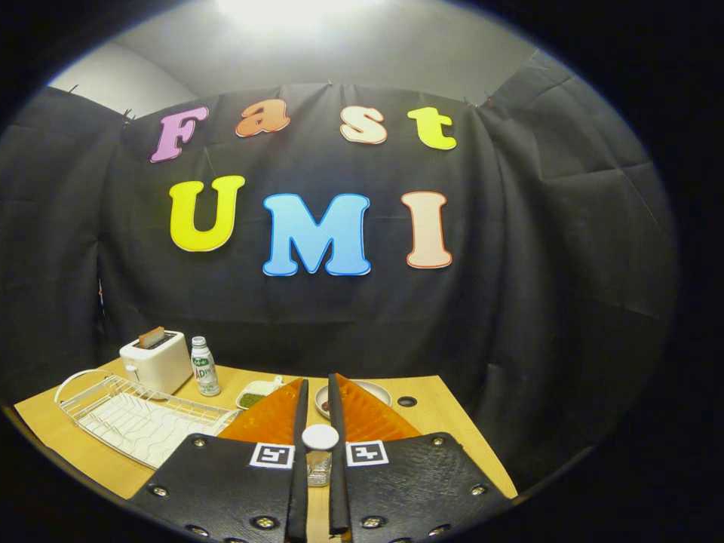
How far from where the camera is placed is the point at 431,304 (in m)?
0.839

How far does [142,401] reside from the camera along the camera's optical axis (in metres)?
0.342

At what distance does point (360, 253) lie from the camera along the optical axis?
80.7 centimetres

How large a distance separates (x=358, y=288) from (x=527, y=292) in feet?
2.006

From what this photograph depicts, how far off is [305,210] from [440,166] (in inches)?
21.94

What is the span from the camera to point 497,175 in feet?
2.750

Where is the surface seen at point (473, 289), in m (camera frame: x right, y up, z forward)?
(0.416, -0.069, 0.847)

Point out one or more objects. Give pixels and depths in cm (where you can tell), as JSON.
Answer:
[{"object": "plate", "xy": [373, 390]}, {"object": "small green-filled dish", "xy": [256, 394], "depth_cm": 54.1}, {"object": "small bottle", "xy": [204, 366], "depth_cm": 48.2}, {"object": "toaster", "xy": [157, 360], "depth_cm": 41.0}, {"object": "wooden table", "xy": [443, 422], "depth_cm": 46.6}, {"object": "dish rack", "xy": [138, 418]}]

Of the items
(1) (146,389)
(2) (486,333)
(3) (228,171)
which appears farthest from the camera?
(2) (486,333)

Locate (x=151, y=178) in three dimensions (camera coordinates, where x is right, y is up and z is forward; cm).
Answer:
(-82.8, 46.2, 66.4)

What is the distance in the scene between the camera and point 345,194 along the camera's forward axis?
31.52 inches

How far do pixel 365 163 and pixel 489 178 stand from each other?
51.1 centimetres

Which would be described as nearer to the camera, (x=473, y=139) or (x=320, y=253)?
(x=320, y=253)

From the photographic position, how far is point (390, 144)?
2.737ft

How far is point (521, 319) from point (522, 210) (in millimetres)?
454

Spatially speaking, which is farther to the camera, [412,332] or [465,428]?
[412,332]

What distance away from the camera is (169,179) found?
684 mm

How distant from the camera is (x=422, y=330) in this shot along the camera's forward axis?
835 millimetres
